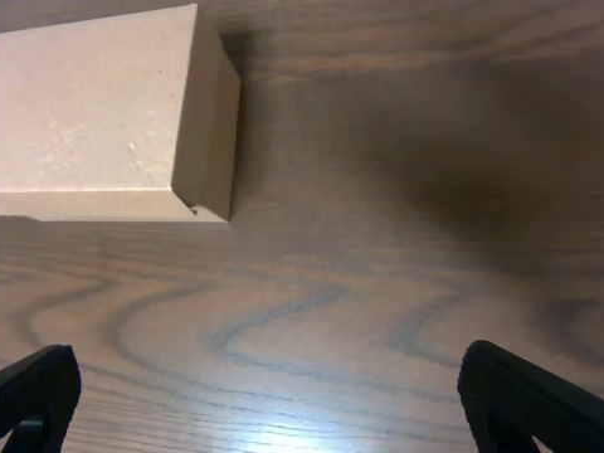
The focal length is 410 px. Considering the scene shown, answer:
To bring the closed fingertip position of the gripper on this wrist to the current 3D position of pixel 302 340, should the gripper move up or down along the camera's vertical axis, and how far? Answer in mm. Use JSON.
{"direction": "down", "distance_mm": 50}

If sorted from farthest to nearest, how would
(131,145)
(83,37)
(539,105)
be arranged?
(539,105), (83,37), (131,145)

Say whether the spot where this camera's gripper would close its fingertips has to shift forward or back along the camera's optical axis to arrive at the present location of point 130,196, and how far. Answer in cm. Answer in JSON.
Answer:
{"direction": "forward", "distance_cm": 15.2}

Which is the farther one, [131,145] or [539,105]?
[539,105]

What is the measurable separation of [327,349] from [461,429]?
0.324 feet

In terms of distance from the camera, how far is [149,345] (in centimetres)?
32.4

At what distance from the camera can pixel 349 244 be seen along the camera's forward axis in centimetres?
31.6

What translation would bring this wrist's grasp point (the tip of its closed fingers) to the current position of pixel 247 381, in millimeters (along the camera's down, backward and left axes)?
(82, -210, 32)

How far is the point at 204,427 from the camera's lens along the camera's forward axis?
30.2 cm

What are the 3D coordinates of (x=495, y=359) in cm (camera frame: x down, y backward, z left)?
(2.7, -8.7, -3.9)

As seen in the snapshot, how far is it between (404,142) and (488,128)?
0.06 metres

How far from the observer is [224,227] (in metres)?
0.34

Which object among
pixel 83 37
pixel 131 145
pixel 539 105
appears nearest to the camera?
pixel 131 145

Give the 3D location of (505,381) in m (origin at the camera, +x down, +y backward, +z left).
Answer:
(0.030, -0.081, -0.038)

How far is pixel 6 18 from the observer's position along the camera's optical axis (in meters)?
0.44

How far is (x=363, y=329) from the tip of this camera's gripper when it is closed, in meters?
0.22

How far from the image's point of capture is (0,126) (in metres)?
0.27

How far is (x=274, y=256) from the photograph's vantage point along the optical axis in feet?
1.06

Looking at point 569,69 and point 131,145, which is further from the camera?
point 569,69

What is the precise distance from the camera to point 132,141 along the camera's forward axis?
0.809 ft

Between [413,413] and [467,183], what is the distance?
0.17 metres

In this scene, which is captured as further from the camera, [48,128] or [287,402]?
[287,402]

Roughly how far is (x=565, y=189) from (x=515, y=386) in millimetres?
269

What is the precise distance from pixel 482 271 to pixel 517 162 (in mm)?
84

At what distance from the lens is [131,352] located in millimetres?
325

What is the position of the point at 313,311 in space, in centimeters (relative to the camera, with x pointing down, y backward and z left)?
(6.4, -30.8, -0.8)

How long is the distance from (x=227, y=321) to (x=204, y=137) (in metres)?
0.14
